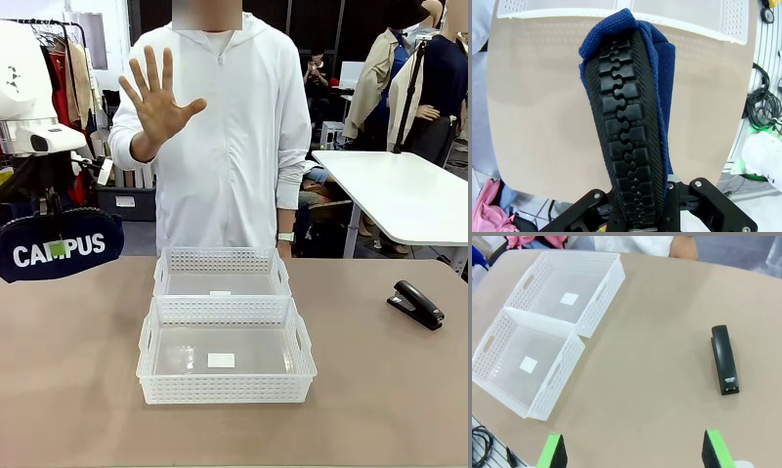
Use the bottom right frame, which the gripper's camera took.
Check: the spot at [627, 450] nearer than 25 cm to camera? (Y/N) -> N.
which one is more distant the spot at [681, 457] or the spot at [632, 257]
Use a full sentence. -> Of the pair the spot at [681, 457] and the spot at [632, 257], the one farther out is the spot at [632, 257].
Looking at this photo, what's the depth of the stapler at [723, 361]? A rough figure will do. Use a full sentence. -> In this image, the depth of the stapler at [723, 361] is roughly 42 cm.
